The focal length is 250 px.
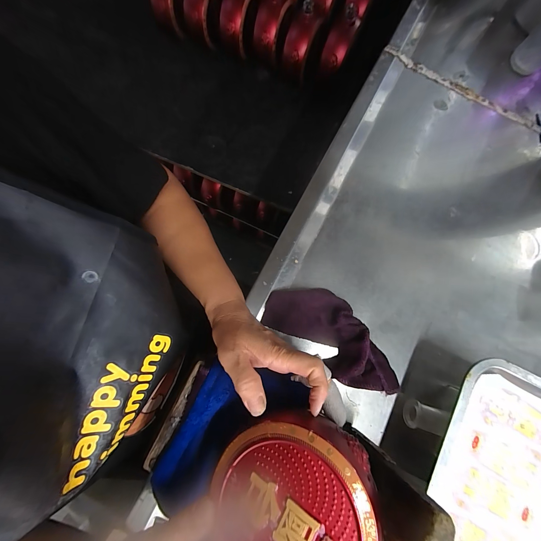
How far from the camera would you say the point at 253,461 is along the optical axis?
20.6cm

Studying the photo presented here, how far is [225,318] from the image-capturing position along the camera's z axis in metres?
0.259

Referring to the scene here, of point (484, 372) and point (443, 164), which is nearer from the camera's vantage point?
point (484, 372)

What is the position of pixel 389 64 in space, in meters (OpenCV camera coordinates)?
(0.192, -0.332, 0.403)

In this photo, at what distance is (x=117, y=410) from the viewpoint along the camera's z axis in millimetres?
221

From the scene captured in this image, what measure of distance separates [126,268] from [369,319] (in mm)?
294

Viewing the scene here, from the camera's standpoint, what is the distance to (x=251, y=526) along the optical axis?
19.4 cm

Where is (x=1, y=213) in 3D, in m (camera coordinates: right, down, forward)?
(-0.158, -0.033, 0.147)

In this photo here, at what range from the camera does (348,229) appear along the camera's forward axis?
0.358 m

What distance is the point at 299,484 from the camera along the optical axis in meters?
0.193

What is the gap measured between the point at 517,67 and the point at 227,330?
2.083ft

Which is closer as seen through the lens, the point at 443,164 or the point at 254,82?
the point at 443,164

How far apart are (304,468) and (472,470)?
208mm

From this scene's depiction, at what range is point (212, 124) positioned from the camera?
638 mm

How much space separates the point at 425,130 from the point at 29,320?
63.9cm

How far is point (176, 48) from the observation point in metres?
0.689

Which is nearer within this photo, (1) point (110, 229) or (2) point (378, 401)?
(1) point (110, 229)

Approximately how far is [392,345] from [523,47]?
54.7 cm

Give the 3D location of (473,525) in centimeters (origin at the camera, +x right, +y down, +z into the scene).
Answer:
(20.9, 26.3, 25.8)

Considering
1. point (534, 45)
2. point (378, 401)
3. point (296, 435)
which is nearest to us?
point (296, 435)

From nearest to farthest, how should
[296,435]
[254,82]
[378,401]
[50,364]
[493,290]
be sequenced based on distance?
[50,364], [296,435], [378,401], [493,290], [254,82]

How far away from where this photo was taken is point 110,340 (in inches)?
8.37

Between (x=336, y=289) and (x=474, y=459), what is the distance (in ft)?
0.752
